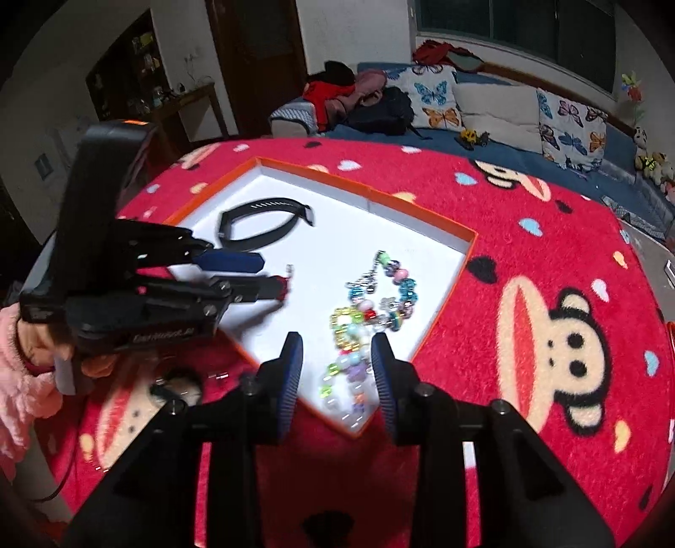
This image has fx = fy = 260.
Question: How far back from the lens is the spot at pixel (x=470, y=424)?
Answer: 6.5 centimeters

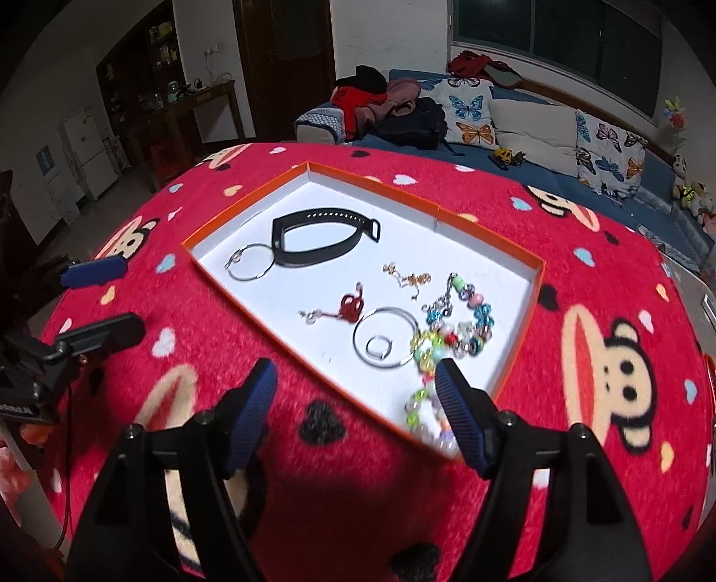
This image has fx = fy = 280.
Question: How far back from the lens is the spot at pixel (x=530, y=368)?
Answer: 17.8 centimeters

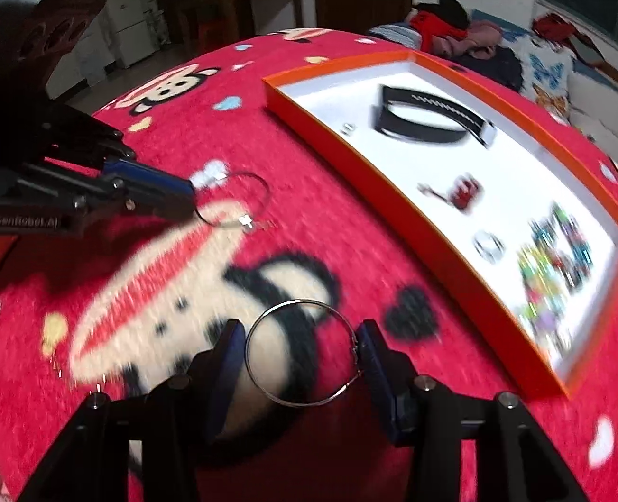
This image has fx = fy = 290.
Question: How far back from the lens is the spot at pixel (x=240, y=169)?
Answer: 19.8 centimeters

